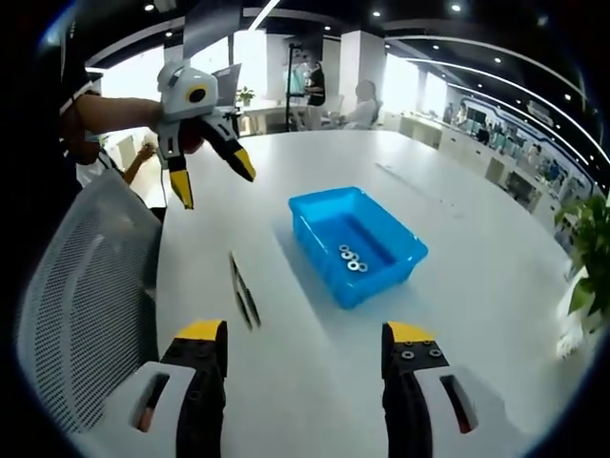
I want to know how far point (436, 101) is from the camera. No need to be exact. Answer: about 328 cm
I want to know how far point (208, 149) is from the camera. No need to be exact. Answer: about 67 cm
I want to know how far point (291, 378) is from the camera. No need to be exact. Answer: about 15 cm
